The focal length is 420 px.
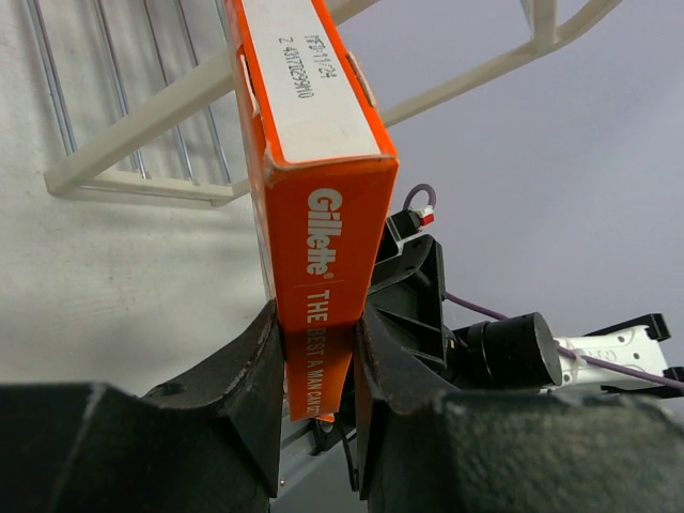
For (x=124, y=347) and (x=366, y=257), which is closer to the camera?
(x=366, y=257)

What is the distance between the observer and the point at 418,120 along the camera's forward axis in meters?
0.871

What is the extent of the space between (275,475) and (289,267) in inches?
2.56

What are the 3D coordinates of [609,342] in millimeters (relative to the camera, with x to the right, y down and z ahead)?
(283, 85, 436)

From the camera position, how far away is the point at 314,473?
19.03 inches

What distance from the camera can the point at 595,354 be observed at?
42.6cm

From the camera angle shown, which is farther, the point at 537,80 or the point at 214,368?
the point at 537,80

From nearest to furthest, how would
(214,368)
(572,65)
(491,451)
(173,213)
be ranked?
(491,451) < (214,368) < (173,213) < (572,65)

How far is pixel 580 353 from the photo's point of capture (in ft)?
1.382

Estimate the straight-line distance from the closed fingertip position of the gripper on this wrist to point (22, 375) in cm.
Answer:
23.4

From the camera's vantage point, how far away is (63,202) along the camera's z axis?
12.58 inches

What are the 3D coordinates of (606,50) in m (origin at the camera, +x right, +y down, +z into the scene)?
(0.463, -0.365, 0.720)

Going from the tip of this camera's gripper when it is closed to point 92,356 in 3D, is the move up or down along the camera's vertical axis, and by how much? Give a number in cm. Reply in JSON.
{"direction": "down", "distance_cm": 5.3}

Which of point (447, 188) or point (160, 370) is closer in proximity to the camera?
point (160, 370)

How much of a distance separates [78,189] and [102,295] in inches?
3.44

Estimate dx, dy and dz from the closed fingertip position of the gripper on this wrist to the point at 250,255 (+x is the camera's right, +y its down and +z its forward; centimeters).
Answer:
(-10.1, -2.4, 35.1)

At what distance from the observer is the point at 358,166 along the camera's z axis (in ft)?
0.236

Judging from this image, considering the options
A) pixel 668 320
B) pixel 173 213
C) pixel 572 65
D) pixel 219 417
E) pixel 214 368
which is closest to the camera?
pixel 219 417

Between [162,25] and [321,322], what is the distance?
19.86 inches

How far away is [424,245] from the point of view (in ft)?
0.961

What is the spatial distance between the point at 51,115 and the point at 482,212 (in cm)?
70.4

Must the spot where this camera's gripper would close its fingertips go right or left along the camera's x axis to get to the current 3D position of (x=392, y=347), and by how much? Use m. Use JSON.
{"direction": "right", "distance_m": 0.018}

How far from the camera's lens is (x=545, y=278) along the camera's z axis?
2.519 ft

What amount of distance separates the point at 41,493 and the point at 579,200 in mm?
849

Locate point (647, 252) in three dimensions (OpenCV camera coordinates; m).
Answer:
(0.514, -0.014, 0.695)

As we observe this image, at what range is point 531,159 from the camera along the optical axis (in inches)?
30.60

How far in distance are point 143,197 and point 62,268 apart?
108mm
